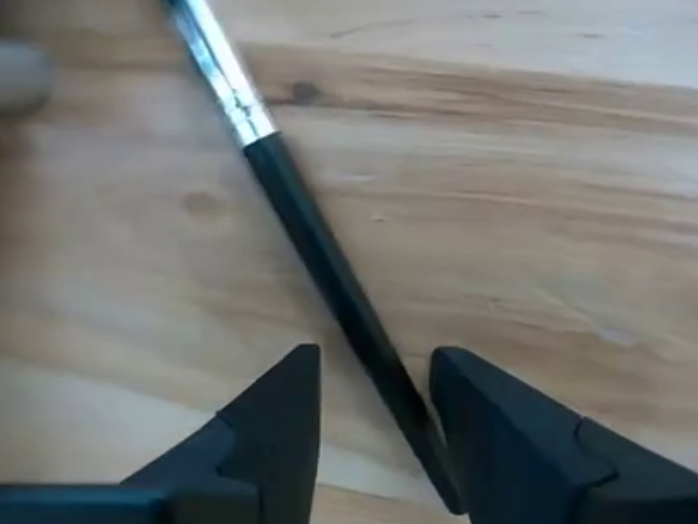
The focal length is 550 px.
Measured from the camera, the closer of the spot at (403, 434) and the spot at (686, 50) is the spot at (686, 50).
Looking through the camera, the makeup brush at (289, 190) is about 0.096 m away.
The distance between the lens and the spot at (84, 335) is 0.116 m.
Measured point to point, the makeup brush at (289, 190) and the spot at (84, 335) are 0.057 m apart.
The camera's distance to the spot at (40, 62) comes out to 0.100 m.
